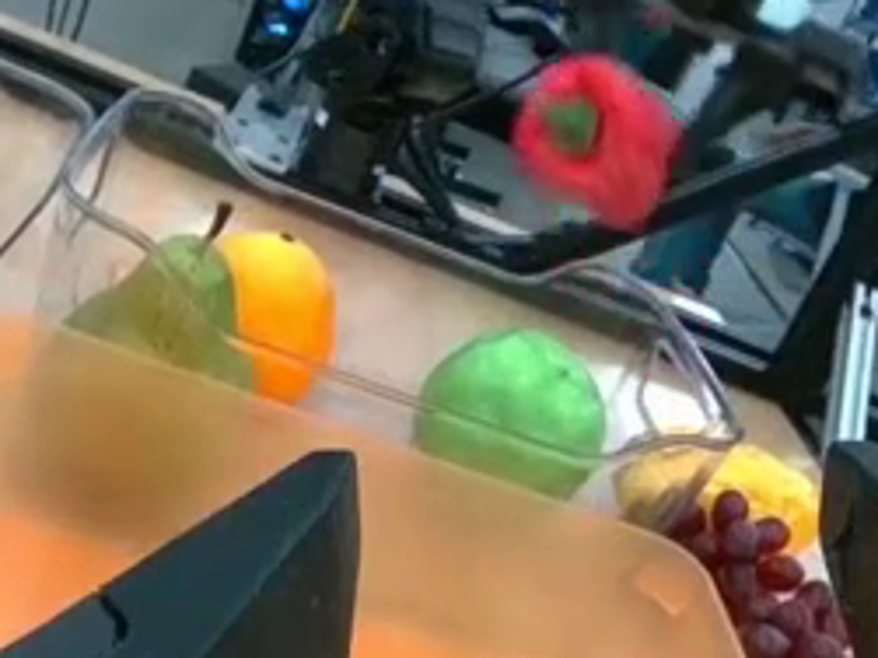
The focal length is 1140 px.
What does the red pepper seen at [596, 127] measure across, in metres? About 0.070 metres.
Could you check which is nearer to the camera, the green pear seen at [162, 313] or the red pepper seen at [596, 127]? The green pear.
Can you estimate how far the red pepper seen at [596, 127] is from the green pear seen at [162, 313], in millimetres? About 206 millimetres.
